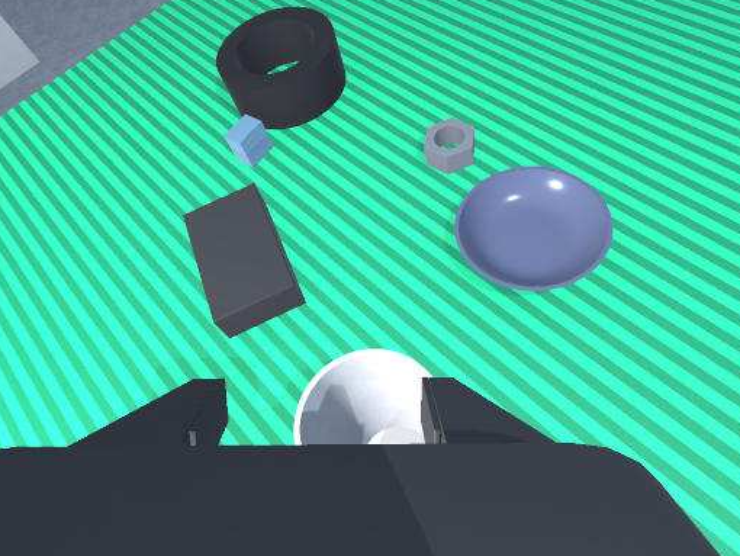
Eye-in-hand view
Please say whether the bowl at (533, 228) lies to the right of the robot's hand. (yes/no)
Yes

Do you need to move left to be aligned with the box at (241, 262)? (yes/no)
Yes

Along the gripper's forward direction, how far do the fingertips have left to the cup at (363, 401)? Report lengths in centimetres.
15.0 centimetres

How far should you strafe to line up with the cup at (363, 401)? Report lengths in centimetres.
Right by 1.1 centimetres

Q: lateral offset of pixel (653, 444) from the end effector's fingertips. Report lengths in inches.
Right by 7.1 inches

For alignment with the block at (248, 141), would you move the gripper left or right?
Left

